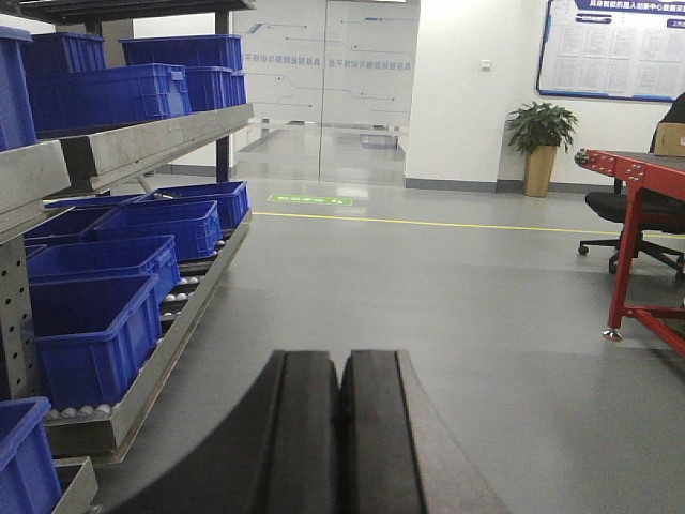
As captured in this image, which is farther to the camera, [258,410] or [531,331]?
[531,331]

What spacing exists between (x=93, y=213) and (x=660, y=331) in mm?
2359

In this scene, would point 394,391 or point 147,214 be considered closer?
point 394,391

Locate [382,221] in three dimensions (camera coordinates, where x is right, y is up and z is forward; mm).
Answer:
(393, 96, 4130)

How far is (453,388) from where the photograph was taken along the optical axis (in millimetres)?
1874

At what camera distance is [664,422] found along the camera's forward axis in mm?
1738

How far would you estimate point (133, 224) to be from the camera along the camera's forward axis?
2251mm

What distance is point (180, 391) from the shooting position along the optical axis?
1.763 metres

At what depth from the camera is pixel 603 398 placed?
185.9 centimetres

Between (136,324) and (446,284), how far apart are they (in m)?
1.950

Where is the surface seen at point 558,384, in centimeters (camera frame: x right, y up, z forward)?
(81.7, -55.0, 193.4)

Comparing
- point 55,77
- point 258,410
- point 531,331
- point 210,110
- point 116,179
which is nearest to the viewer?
point 258,410

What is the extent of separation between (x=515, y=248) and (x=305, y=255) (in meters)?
1.434

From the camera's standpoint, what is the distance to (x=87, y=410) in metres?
1.083

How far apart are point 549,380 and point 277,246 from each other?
73.74 inches

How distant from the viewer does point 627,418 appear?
1.756 meters

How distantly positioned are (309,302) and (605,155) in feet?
5.109

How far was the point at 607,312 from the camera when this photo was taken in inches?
102.39

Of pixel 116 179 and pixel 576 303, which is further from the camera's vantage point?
pixel 576 303

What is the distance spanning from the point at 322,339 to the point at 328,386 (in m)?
2.113

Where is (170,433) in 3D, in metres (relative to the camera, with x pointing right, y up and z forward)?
(-0.473, -0.584, 1.555)

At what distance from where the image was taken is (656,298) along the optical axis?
2812 millimetres

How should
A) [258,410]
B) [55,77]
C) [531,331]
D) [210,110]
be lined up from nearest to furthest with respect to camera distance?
[258,410]
[55,77]
[210,110]
[531,331]
